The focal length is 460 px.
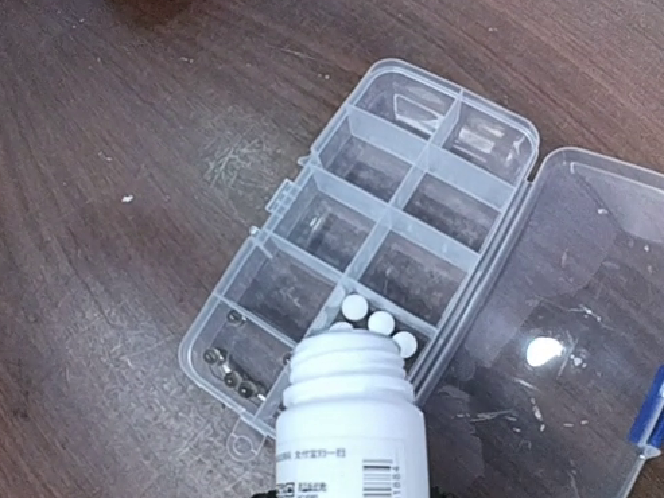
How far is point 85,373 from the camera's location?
0.501 ft

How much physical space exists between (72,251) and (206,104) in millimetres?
82

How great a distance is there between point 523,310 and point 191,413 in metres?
0.116

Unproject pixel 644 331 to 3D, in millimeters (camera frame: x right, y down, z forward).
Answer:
(108, 28, 130)

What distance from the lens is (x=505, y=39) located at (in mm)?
171

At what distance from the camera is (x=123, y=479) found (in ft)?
0.457

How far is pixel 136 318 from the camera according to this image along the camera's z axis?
0.512 feet

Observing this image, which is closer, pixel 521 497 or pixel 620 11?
pixel 521 497

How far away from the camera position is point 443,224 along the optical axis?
0.481 ft

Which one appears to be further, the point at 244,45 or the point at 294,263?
the point at 244,45

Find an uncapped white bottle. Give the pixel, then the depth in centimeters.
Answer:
(352, 475), 7.5 centimeters

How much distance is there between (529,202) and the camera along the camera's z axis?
137mm

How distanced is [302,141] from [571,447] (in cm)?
14.3

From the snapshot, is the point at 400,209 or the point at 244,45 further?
the point at 244,45

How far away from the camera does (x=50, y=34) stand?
21.5 centimetres

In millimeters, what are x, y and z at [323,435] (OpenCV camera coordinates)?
(-2, 35, 80)

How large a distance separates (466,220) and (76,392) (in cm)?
15.6

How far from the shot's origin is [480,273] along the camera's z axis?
133 mm
